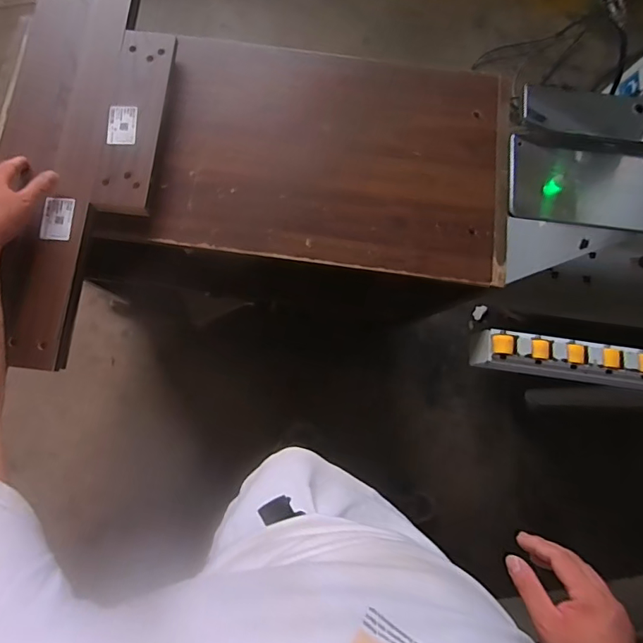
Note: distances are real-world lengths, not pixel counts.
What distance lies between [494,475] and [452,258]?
3.422 ft

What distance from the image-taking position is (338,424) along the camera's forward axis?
133.6 centimetres

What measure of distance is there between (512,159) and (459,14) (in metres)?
1.17

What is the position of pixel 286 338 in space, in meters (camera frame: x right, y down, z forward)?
(-0.109, 0.046, 1.353)

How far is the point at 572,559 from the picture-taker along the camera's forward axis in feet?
1.72

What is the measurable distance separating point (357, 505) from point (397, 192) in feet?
1.40

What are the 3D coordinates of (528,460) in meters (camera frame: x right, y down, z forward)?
(0.592, 0.393, 1.425)

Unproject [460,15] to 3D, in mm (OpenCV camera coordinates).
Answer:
(473, -1045, 1491)

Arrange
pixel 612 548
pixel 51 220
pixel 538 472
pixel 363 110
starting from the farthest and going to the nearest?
1. pixel 538 472
2. pixel 612 548
3. pixel 363 110
4. pixel 51 220

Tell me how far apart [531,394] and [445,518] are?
47.6 cm

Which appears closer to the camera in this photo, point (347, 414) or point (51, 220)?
point (51, 220)

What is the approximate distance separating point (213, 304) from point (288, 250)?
29.36 inches

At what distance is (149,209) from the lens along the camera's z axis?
618 mm

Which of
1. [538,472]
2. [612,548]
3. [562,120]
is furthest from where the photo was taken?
[538,472]

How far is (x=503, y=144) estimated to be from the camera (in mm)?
678

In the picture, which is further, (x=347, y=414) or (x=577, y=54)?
(x=577, y=54)

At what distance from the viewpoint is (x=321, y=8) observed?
155.0cm

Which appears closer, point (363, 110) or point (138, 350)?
point (363, 110)

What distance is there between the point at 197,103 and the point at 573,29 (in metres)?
1.59

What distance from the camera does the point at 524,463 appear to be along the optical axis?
1434mm

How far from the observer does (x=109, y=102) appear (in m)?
0.59

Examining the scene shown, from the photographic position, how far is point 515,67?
1.53 meters

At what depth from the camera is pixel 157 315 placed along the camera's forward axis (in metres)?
1.31
